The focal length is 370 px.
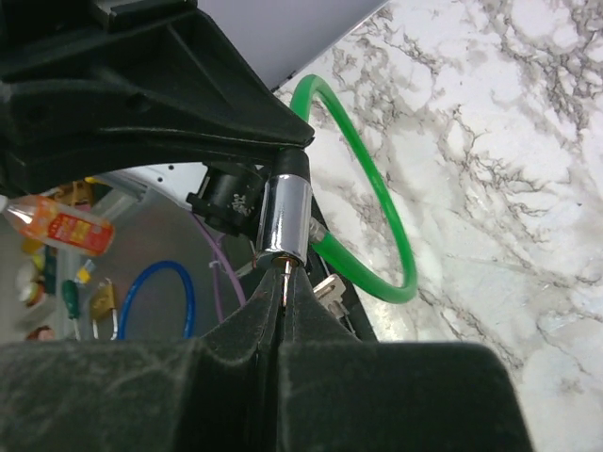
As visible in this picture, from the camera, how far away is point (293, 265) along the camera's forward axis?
0.485 feet

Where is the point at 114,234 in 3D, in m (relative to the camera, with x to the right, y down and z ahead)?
(-0.387, 0.012, 0.751)

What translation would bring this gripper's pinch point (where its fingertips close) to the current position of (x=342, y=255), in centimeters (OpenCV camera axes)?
(2.5, -0.6, 3.7)

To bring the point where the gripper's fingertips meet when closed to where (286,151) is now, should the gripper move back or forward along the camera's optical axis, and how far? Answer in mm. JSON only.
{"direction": "forward", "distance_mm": 25}

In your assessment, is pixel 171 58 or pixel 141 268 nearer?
pixel 171 58

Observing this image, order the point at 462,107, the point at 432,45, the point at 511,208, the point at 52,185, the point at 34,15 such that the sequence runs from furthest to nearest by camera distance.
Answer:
the point at 432,45 > the point at 462,107 > the point at 511,208 > the point at 52,185 > the point at 34,15

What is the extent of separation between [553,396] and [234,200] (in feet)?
1.185

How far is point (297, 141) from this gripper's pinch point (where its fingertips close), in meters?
0.066

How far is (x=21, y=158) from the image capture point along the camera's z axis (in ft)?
0.427

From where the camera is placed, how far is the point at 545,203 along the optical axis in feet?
1.219

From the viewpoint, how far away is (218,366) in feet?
0.136

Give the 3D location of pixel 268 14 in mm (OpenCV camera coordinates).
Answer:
(-58, -344, 591)

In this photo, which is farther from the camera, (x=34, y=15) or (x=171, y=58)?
(x=171, y=58)

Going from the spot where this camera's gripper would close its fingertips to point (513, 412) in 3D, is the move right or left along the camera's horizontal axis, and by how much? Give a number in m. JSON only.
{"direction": "right", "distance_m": 0.023}

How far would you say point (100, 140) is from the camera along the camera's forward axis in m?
0.146

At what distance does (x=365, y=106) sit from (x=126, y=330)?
537 mm

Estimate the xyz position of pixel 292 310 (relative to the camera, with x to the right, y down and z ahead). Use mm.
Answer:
(-3, 22, 98)

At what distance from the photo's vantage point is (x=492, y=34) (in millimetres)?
468

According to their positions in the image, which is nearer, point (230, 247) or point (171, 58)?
point (171, 58)

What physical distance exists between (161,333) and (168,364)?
61.4 centimetres

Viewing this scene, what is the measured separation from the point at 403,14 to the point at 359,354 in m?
0.640

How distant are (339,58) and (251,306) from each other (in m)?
0.580

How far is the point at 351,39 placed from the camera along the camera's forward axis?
59.7cm

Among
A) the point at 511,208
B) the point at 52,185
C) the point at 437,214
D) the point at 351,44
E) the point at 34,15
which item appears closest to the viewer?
the point at 34,15

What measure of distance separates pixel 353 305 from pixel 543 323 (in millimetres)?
194

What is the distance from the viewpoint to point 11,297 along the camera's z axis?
7.071 ft

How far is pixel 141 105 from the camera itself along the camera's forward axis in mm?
141
